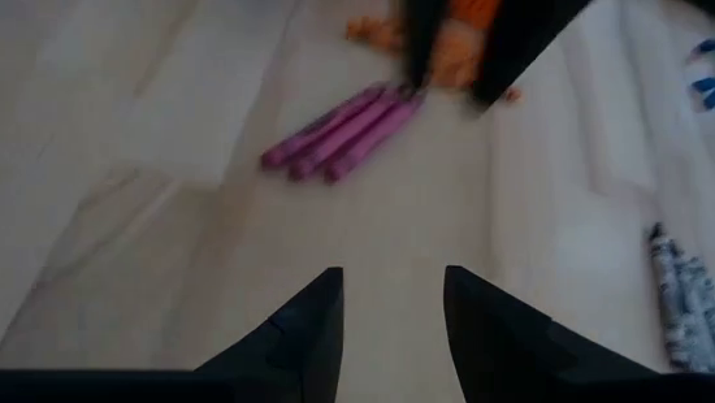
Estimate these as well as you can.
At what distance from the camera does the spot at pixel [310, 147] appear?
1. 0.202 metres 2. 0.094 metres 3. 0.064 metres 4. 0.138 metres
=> 1. 0.202 metres
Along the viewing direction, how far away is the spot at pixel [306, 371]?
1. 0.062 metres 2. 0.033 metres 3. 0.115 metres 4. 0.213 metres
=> 1. 0.062 metres
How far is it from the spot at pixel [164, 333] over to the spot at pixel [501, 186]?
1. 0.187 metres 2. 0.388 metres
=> 1. 0.187 metres
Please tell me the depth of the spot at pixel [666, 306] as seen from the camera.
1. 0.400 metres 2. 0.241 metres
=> 2. 0.241 metres
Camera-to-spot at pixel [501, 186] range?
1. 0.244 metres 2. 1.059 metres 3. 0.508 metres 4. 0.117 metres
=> 1. 0.244 metres
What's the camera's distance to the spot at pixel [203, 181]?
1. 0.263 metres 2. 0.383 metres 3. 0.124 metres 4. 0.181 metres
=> 4. 0.181 metres
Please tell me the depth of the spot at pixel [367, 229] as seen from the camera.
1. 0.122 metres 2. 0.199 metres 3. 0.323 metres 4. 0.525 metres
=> 2. 0.199 metres
